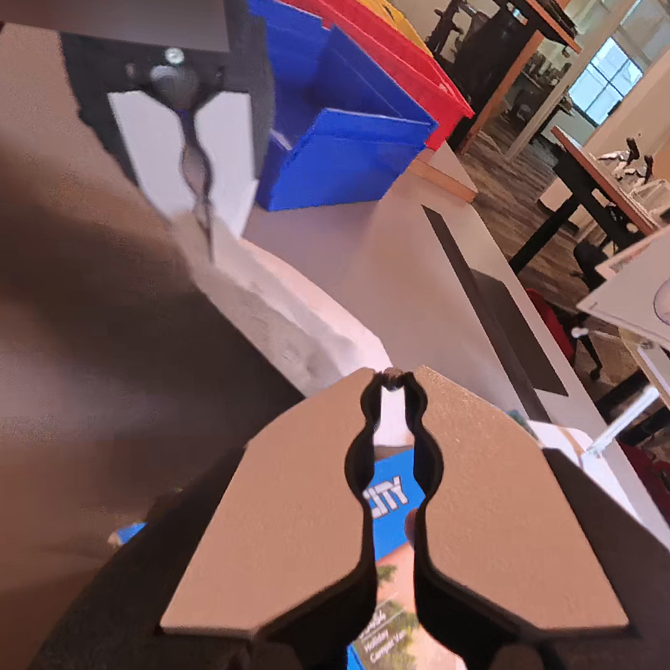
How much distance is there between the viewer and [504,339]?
0.663 metres

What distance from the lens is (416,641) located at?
7.68 inches

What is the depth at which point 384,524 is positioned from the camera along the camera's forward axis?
0.233 metres

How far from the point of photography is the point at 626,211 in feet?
5.958

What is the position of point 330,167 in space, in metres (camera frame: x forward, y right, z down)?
(0.575, 0.003, -0.185)

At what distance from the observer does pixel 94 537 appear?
24.6 centimetres

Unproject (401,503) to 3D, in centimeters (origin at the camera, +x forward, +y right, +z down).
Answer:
(24.9, 3.9, 9.4)

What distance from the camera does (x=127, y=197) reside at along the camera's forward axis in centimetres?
45.6

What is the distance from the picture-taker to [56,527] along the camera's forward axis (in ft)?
0.795

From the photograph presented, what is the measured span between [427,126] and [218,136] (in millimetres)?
475

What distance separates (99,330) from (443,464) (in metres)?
0.307

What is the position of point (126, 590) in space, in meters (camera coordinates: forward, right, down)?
(0.068, -0.029, 0.037)

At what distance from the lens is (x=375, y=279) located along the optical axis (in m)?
0.584

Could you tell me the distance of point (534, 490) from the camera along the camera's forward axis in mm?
78
